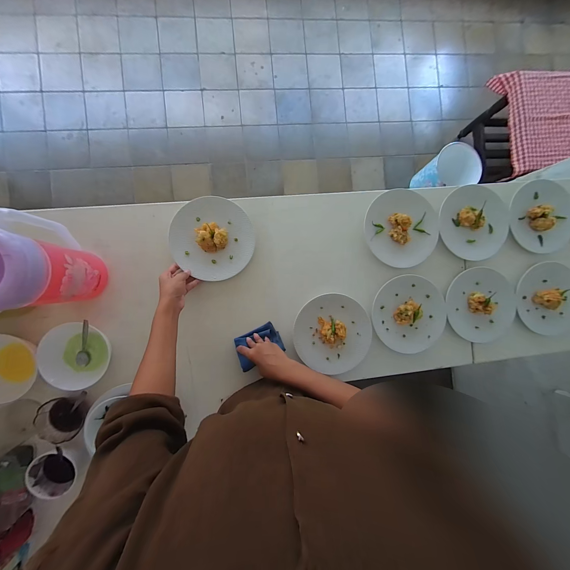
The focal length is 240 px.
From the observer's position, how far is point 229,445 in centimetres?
24.6

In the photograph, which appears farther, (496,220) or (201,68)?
(201,68)

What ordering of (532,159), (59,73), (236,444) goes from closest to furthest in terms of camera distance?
(236,444), (532,159), (59,73)

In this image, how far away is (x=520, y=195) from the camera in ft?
2.269

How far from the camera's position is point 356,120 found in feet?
4.900

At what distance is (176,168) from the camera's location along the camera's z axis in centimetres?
136.6

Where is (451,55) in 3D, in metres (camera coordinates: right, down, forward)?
(1.143, -1.580, 1.661)

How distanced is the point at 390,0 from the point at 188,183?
5.979ft

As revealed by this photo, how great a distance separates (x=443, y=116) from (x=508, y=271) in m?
1.522

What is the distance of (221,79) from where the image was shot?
1.436 metres

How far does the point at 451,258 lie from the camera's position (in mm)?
675

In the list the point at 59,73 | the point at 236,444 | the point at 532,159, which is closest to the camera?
the point at 236,444

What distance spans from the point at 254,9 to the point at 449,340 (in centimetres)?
208.2

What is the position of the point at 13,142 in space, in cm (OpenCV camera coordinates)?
(-150.5, -79.1, 133.7)

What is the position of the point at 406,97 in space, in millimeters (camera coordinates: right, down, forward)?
(787, -1212, 1563)

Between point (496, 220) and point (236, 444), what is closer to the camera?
point (236, 444)

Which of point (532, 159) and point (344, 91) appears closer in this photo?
point (532, 159)

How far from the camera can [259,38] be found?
4.780ft

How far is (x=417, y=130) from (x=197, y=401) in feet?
6.460

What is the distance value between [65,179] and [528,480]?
115.08 inches

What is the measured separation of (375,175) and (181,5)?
5.031 ft

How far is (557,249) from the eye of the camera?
706 millimetres

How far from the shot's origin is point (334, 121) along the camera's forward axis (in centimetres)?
147.9
